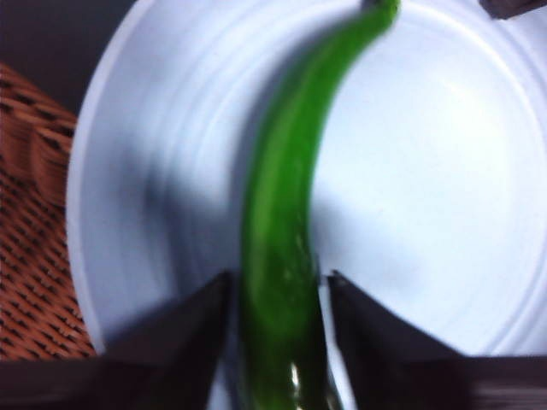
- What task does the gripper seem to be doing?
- Picking up or placing a green pepper
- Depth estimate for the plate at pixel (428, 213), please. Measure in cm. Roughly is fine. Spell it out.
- nineteen centimetres
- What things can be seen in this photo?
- Green pepper, white plate, brown wicker basket, dark gripper
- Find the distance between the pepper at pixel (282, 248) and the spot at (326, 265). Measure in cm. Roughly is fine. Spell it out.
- seven centimetres
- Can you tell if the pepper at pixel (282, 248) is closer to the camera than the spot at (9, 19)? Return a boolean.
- true
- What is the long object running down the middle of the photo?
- A green pepper
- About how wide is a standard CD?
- About 12 centimetres
